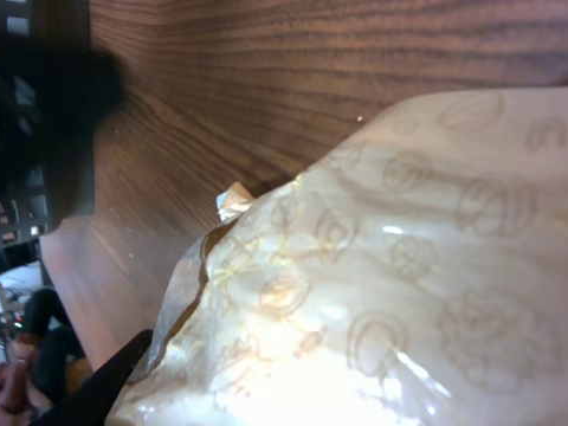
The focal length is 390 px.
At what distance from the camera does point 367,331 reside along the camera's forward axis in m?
0.08

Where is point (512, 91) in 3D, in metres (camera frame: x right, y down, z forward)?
(0.054, -0.029, 0.092)

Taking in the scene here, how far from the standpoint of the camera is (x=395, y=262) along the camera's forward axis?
0.277ft

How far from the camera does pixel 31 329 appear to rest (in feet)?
5.99

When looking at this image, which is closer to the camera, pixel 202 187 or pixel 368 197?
pixel 368 197

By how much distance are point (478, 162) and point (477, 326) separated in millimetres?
38

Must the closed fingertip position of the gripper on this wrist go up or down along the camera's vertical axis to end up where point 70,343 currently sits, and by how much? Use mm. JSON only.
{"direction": "down", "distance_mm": 625}

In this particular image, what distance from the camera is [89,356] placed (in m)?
0.54

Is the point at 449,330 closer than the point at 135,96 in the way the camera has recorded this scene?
Yes

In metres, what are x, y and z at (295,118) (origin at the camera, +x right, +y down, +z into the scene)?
(0.004, -0.037, 0.152)

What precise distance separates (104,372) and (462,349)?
2.60 inches

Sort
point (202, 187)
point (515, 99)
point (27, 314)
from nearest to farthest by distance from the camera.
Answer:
point (515, 99) → point (202, 187) → point (27, 314)

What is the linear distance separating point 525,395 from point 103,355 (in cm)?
50.5

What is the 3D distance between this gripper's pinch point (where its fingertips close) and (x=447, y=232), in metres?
0.05

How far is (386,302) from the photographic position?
0.08m

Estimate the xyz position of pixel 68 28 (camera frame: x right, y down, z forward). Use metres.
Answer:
(-0.173, -0.147, 0.296)

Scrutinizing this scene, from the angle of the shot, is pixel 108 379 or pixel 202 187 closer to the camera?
pixel 108 379

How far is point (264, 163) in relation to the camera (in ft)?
0.56

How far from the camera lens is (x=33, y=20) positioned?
0.898ft

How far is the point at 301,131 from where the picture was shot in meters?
0.15

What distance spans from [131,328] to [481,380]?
13.84 inches

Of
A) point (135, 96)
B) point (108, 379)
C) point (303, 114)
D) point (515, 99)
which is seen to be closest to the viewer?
point (108, 379)

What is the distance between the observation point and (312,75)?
5.56 inches

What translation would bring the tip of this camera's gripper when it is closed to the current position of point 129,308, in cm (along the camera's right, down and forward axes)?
(-14.0, 5.4, 25.6)

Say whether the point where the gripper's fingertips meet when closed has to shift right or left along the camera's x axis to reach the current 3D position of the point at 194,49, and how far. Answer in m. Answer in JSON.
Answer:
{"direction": "left", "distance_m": 0.042}

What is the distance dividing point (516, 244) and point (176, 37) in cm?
19.6

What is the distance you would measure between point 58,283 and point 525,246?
69.9 cm
